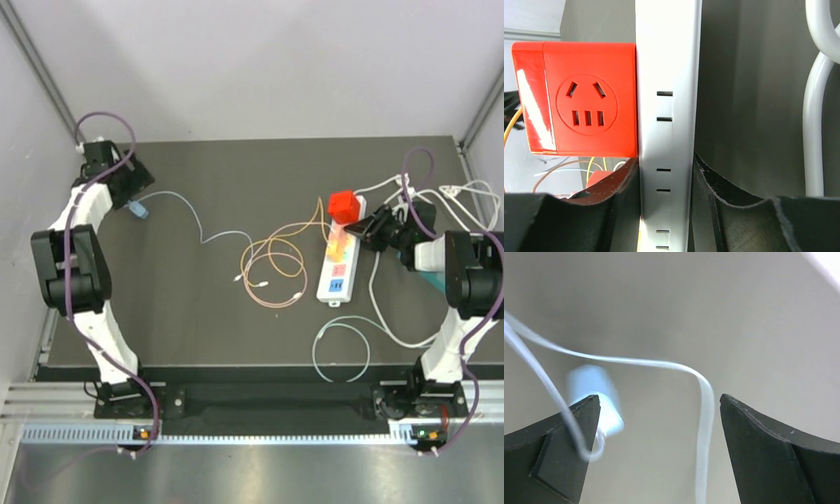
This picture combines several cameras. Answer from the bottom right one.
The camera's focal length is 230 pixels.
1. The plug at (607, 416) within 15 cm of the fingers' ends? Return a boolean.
True
